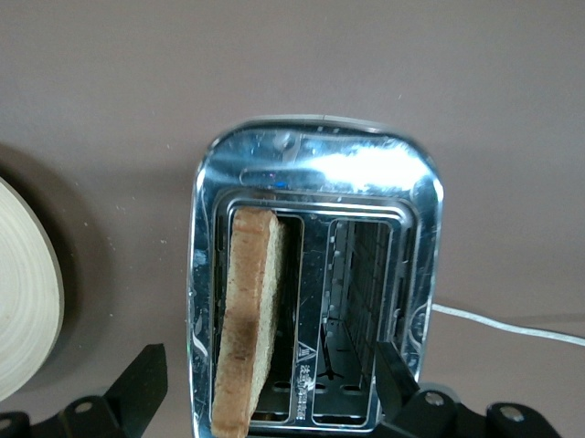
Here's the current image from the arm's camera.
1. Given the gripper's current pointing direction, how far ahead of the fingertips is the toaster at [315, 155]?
Looks like 4.5 centimetres.
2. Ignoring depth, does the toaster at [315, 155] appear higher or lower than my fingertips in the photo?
In the photo, the toaster at [315, 155] appears higher than the fingertips.
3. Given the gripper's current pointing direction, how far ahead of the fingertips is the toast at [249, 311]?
Looks like 1.5 centimetres.
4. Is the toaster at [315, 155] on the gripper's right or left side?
Hmm, right.
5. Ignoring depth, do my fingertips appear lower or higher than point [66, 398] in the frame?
The fingertips are higher in the frame.
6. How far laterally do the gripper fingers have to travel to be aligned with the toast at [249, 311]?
I'd say 1.2 centimetres left.
